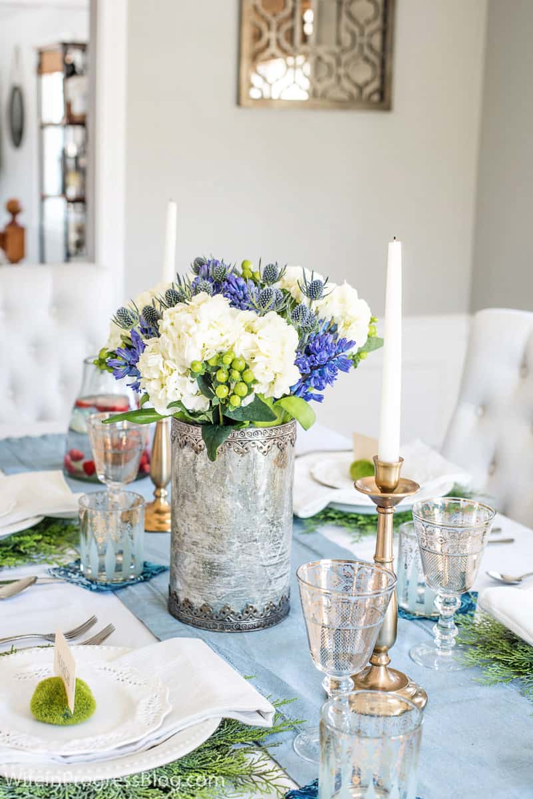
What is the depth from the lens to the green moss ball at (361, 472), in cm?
160.2
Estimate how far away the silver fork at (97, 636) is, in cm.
107.6
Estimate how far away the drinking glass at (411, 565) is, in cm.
119.6
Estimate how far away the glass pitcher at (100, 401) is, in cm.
166.1
